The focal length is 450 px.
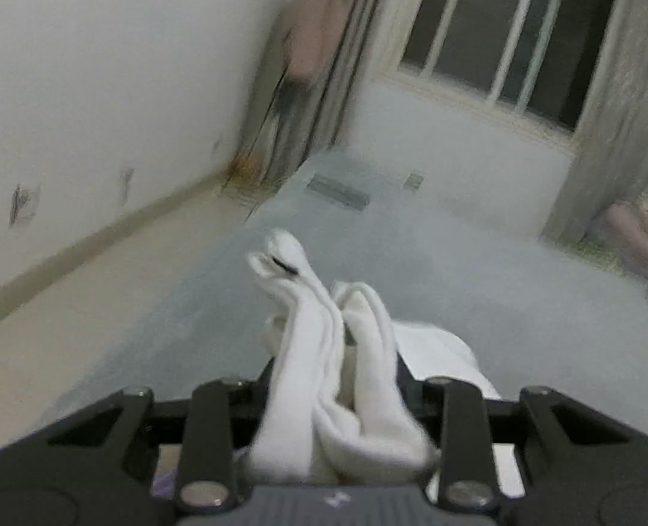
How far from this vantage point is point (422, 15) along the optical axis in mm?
2494

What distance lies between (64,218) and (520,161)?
2481 mm

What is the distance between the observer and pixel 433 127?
2603 millimetres

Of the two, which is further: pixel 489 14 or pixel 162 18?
pixel 489 14

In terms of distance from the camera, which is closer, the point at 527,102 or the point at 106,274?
the point at 106,274

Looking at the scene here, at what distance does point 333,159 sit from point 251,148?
96.1cm

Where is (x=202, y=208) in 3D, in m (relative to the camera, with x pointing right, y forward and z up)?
(-0.640, 2.297, 0.285)

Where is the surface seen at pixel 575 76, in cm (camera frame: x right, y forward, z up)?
(167.0, 248.5, 124.9)

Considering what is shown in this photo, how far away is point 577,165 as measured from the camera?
2.493 metres

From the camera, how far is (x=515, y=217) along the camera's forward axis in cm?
268.3

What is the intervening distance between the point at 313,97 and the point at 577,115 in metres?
1.762

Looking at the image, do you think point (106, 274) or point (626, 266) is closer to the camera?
point (106, 274)

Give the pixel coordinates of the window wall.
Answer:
(507, 34)

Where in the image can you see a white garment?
(333,371)

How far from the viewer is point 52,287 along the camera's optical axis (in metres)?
1.331

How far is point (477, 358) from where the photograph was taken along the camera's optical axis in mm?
672

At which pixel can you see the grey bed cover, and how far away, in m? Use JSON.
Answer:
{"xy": [477, 275], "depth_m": 1.058}

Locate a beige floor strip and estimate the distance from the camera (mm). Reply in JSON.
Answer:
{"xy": [44, 317], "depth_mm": 1193}

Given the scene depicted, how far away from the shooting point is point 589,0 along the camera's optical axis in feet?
7.493

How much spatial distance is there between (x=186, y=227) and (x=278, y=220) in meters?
1.236

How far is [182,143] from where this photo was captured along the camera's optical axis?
1.881 meters
